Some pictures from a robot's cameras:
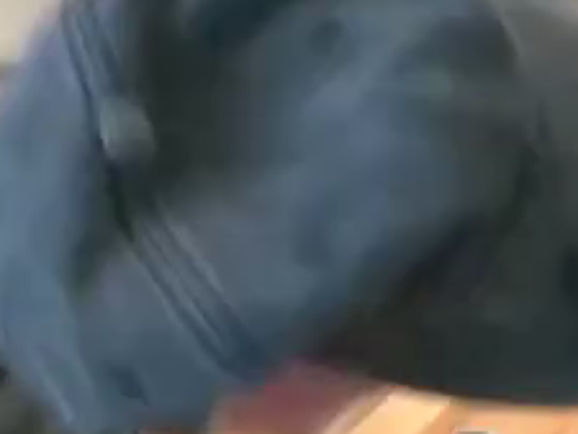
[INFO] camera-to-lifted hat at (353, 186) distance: 20 centimeters.
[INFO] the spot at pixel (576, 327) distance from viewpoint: 25 centimeters.
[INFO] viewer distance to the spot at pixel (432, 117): 21 centimeters.
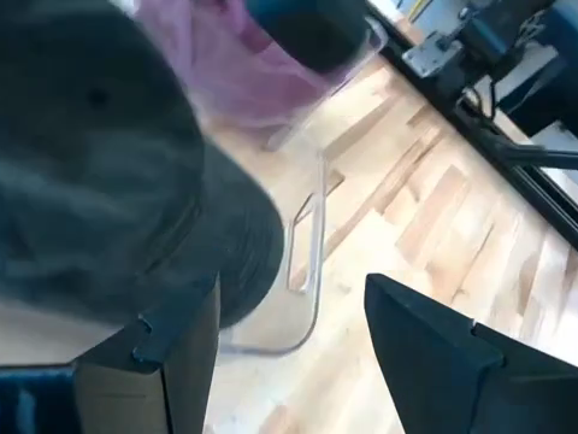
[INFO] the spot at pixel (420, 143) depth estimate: 56 centimeters.
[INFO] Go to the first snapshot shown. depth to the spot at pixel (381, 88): 21 centimeters.
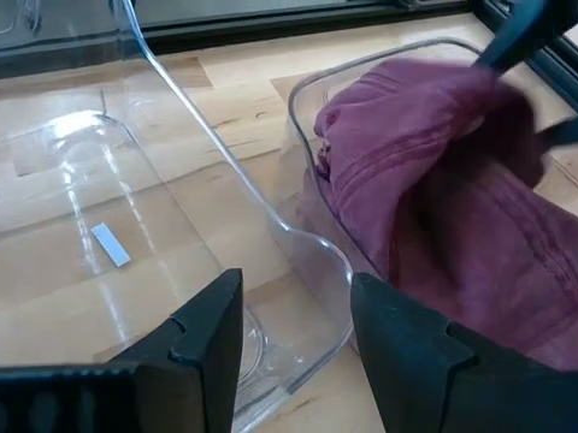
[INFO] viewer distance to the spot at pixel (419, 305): 8 centimeters.
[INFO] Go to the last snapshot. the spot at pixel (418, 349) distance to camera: 7 centimeters.
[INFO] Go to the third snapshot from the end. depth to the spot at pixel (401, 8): 21 centimeters.
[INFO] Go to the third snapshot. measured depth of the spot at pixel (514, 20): 21 centimeters.
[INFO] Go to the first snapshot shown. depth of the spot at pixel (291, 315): 20 centimeters.
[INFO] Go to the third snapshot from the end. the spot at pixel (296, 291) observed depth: 20 centimeters.
